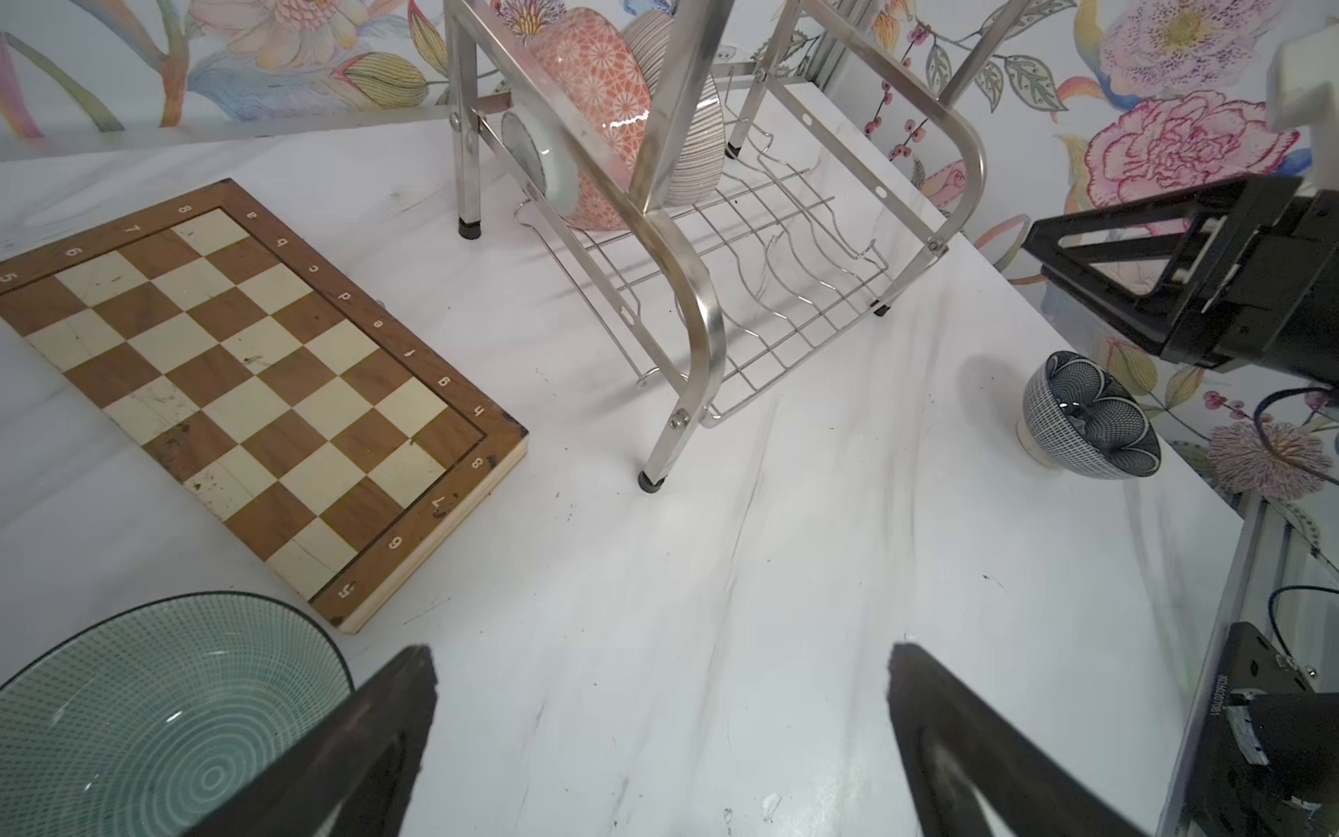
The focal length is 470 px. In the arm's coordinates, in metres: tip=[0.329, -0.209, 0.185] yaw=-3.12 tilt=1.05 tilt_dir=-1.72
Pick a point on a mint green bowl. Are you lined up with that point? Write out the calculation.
Mint green bowl: pixel (144, 725)
Where the gripper would land, going straight down: (561, 706)
Offset right in the image ≈ -0.157 m
Offset up in the image ≈ -0.006 m
Image right, in the arm's axes = (cos(yaw), sin(yaw)) = (cos(-3.12), sin(-3.12)) = (-1.000, -0.022)
Image up, in the arm's axes = (-sin(yaw), cos(yaw)) = (0.022, -1.000)
Move = offset right × image right + offset up × image up = -0.157 × (-1.000, -0.022) + (-0.006) × (0.022, -1.000) = (0.157, 0.009) m
Target = tip + move = (0.329, -0.209) + (0.157, 0.009) = (0.486, -0.200) m
Distance to move = √(0.157² + 0.009²) = 0.157 m
Lined up (within 0.02 m)? 0.157 ≥ 0.02, so no
